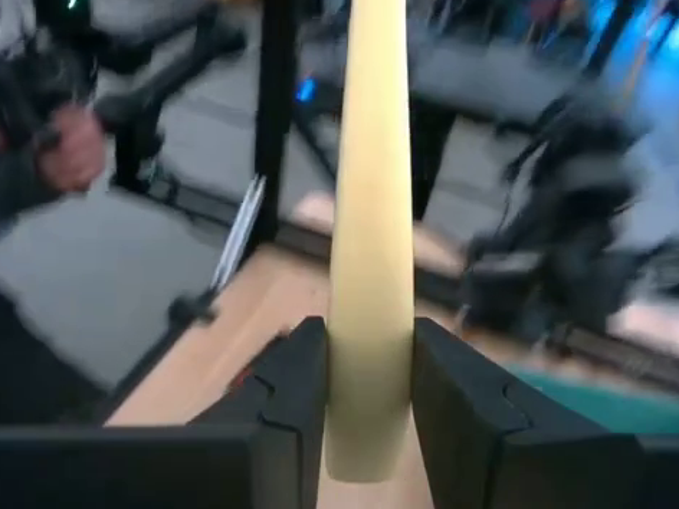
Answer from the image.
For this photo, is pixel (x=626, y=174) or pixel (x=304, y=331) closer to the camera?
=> pixel (x=304, y=331)
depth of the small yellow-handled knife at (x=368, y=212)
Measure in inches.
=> 3.8
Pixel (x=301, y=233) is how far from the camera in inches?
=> 29.2
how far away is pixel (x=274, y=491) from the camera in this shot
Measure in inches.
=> 1.9
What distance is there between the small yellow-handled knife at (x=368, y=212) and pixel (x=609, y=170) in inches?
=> 13.9
